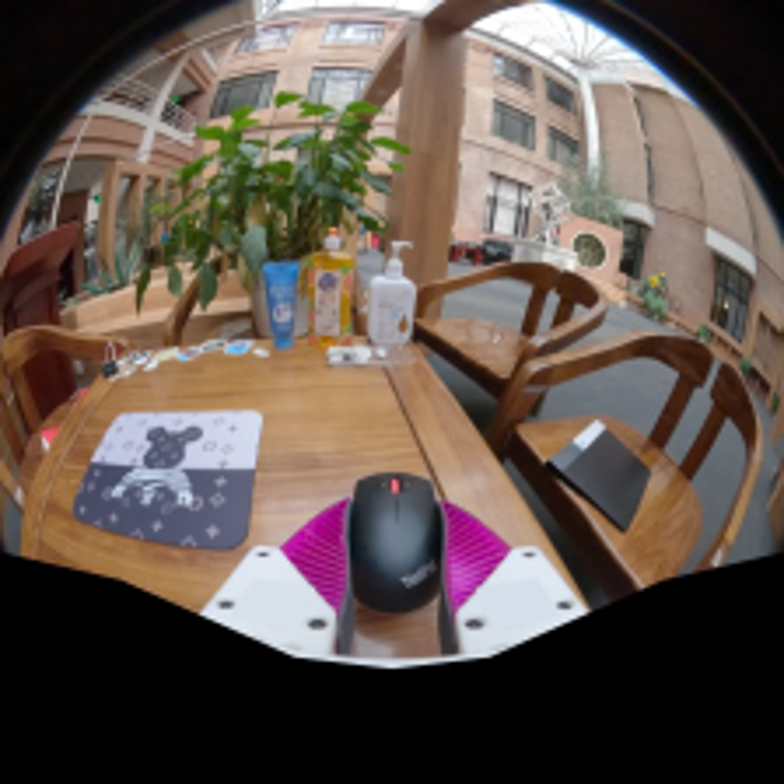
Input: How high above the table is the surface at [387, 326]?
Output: It's 1.7 inches up.
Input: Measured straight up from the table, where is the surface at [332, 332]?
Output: Its height is 1.3 inches.
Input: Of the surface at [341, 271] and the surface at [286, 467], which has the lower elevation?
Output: The surface at [286, 467] is lower.
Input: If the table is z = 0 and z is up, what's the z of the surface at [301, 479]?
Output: Its height is 0.0 inches.
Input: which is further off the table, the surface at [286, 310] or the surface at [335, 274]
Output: The surface at [335, 274] is higher.
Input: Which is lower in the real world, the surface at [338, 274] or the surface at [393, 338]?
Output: It's the surface at [393, 338].
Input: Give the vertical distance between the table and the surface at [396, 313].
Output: Its height is 2.7 inches.
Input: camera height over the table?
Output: The camera is at 9.2 inches.
